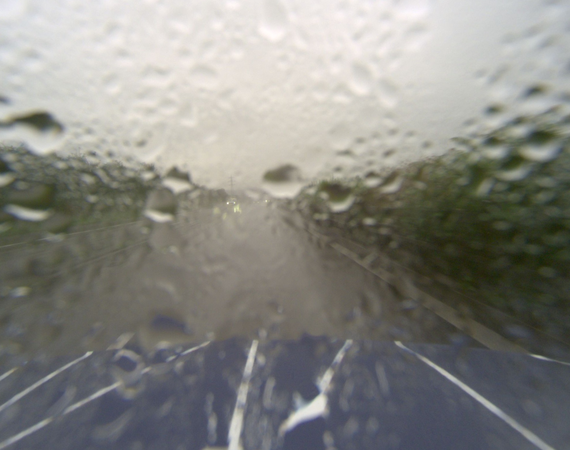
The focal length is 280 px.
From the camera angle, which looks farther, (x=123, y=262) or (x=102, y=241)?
(x=102, y=241)

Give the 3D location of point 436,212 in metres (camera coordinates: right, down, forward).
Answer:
(2.60, -0.24, 5.17)

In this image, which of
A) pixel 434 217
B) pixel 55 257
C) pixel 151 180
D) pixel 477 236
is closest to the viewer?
pixel 477 236

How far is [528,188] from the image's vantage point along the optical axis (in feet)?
10.8

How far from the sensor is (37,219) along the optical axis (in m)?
19.1

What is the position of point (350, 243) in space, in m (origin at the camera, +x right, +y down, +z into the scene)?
(2.20, 0.60, 10.16)

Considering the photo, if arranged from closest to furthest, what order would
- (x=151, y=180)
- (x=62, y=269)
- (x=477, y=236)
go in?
(x=477, y=236) → (x=62, y=269) → (x=151, y=180)

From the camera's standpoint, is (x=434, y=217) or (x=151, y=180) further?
(x=151, y=180)

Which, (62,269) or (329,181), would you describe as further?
(329,181)

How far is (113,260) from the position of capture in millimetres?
7533

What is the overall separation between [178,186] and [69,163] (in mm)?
39159

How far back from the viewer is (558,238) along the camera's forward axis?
10.3ft

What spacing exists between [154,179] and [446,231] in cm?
5540

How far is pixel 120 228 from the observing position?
627 inches

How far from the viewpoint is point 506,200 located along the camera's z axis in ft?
15.0

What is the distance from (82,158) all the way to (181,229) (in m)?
26.6

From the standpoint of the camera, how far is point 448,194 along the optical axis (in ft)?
16.8

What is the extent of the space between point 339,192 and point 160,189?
47.2 m

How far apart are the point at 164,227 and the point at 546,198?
16739mm

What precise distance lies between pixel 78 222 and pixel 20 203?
4650mm

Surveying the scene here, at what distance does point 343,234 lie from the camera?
11.0 m

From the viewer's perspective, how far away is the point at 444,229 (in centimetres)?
516

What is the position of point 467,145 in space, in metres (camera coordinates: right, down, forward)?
(2.76, -1.24, 4.49)
